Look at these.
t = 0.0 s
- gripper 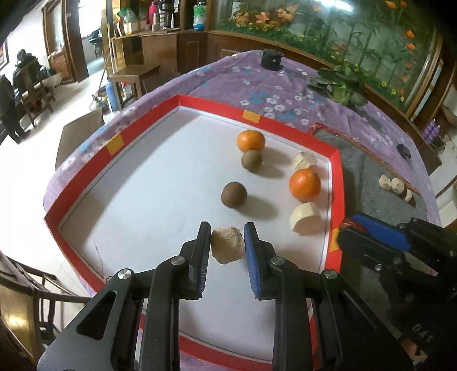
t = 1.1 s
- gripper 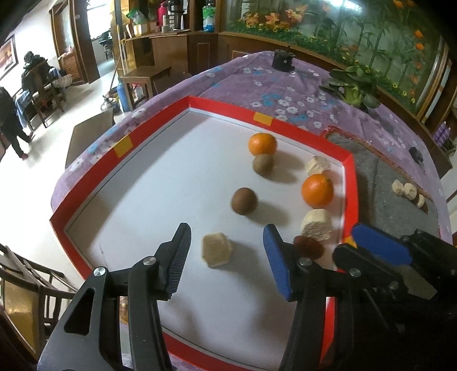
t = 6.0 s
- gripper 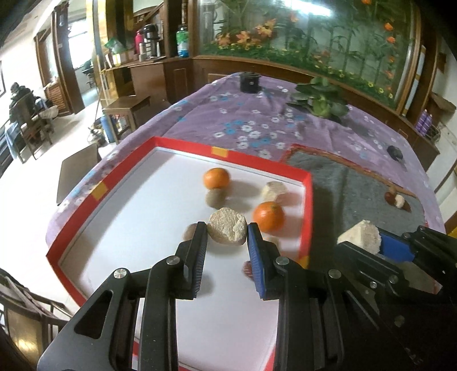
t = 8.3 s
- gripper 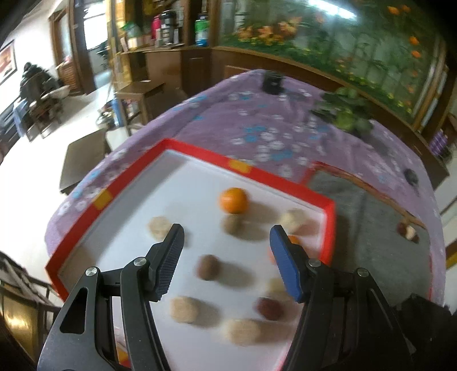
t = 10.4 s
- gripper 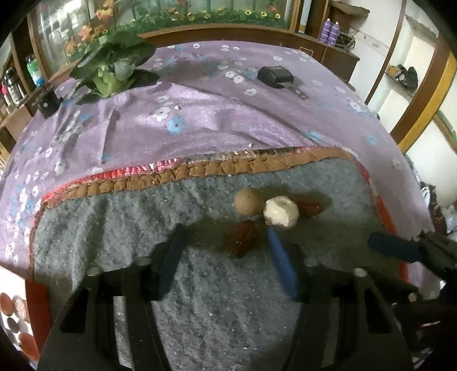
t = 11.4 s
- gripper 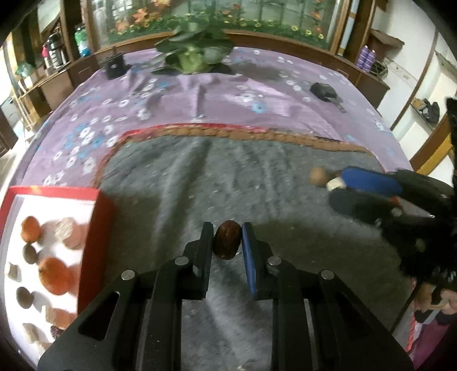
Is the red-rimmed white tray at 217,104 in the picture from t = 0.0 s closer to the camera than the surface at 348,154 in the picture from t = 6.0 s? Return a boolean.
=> true
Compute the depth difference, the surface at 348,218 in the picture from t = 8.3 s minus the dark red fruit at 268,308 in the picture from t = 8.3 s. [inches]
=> 3.5 inches
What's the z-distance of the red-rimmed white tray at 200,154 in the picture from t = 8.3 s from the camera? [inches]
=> 9.7 inches
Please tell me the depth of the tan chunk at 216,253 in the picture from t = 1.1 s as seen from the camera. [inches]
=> 4.7 inches
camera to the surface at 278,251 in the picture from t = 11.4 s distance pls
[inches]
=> 5.4 inches
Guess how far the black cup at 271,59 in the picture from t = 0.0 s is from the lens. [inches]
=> 16.4 inches
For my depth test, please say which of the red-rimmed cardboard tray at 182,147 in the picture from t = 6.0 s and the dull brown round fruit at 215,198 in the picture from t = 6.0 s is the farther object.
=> the red-rimmed cardboard tray
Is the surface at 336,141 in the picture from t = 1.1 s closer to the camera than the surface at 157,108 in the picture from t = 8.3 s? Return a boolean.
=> true
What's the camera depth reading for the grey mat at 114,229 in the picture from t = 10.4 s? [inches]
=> 4.7 inches
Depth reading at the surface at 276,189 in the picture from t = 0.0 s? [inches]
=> 7.2 inches
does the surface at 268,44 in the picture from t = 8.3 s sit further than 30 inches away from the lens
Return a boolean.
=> true
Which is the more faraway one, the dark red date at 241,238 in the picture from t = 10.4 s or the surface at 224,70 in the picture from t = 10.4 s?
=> the surface at 224,70 in the picture from t = 10.4 s
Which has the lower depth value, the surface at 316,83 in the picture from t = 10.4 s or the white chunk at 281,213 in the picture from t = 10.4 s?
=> the white chunk at 281,213 in the picture from t = 10.4 s
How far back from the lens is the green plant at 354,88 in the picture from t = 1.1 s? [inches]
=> 12.3 inches
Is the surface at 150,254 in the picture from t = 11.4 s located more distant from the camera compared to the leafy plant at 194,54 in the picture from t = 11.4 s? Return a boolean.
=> false
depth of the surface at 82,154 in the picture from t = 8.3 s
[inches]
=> 24.6 inches
